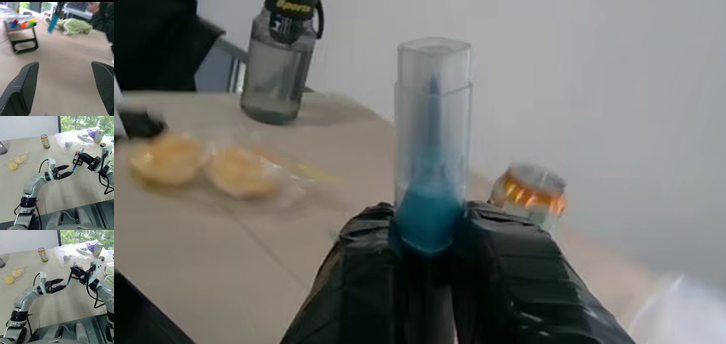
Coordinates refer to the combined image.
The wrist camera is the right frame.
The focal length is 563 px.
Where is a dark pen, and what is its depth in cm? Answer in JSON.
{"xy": [433, 141], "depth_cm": 8.3}
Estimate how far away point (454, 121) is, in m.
0.083
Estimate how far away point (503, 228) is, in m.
0.081
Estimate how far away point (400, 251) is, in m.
0.084
